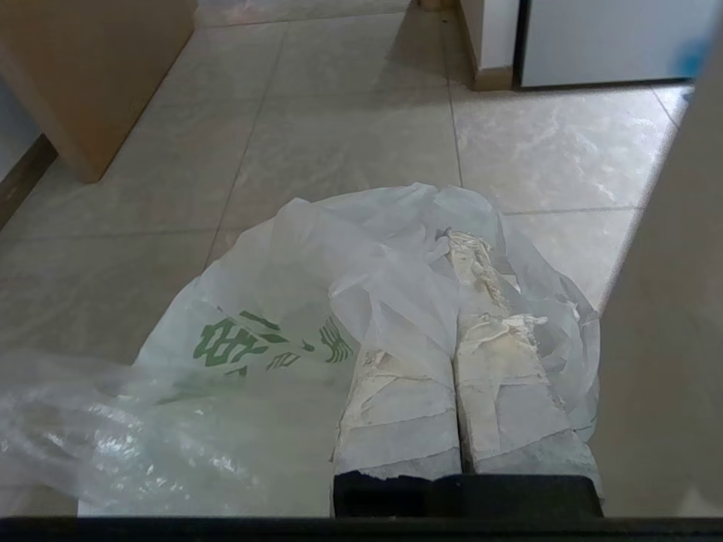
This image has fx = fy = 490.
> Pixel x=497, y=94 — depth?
149.0 cm or so.
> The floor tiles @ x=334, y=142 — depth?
142.0 cm or so.
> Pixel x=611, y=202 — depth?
112.9 cm or so.
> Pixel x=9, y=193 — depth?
138.0 cm or so.
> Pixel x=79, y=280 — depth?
117.9 cm or so.
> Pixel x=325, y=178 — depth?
131.7 cm or so.
